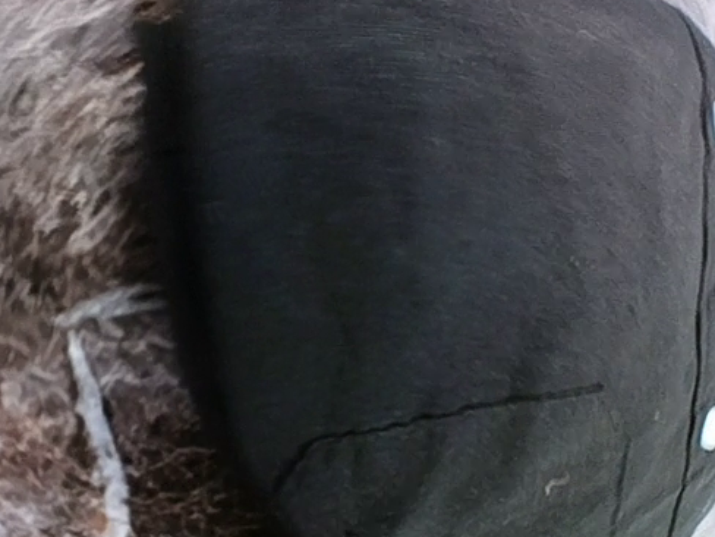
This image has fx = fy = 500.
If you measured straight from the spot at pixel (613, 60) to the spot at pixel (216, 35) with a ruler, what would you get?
10.5 centimeters
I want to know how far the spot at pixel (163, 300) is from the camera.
7.2 centimeters
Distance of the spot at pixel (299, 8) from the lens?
7.7 centimeters
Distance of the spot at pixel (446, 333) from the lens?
9.5 centimeters
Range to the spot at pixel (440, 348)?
9.4 centimeters
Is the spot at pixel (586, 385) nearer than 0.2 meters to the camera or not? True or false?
true
